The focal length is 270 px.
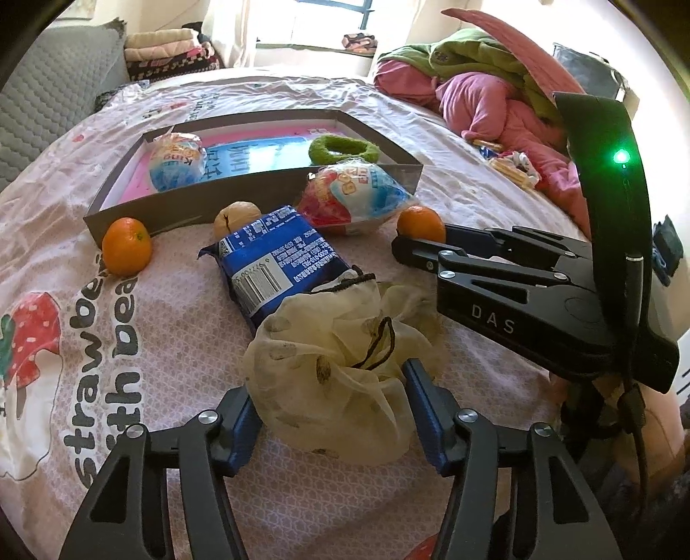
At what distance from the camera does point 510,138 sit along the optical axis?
0.469 metres

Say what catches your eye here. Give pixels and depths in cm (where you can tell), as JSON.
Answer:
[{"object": "blue snack packet", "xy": [276, 267], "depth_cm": 13.2}, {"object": "crumpled cream mesh drawstring bag", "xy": [337, 371]}]

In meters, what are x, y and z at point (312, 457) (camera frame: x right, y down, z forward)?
(-0.012, 0.067, 0.096)

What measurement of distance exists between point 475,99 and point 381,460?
30.67 inches

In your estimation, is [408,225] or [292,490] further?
[408,225]

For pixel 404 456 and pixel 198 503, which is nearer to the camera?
pixel 198 503

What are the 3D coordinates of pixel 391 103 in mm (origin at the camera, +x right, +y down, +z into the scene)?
(128, -490, 540)

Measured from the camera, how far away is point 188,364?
116 millimetres

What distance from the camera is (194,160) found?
17.9 centimetres

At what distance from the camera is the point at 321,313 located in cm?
9.0

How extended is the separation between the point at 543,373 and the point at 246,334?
0.628ft

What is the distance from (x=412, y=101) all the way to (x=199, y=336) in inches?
39.58

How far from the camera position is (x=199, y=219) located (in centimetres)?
17.6

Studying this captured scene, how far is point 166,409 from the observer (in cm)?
9.8

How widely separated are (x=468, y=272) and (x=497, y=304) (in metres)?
0.034

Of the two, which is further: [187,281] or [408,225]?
[408,225]

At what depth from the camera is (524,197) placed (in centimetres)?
32.0

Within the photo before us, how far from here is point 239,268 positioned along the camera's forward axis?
4.98 inches
